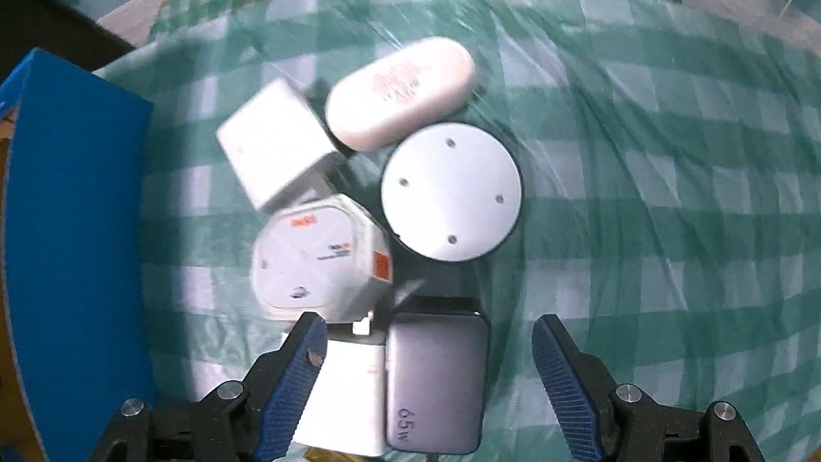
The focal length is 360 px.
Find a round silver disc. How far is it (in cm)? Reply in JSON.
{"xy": [452, 192], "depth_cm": 14.5}
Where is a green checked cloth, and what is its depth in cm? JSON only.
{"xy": [677, 201], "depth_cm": 16.4}
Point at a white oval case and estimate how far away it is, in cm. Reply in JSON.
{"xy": [402, 92], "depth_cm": 15.0}
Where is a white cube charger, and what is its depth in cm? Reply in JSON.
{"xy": [277, 142], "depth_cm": 15.3}
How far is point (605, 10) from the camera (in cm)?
17.1
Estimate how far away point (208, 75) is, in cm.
18.6
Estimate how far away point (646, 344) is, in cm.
16.2
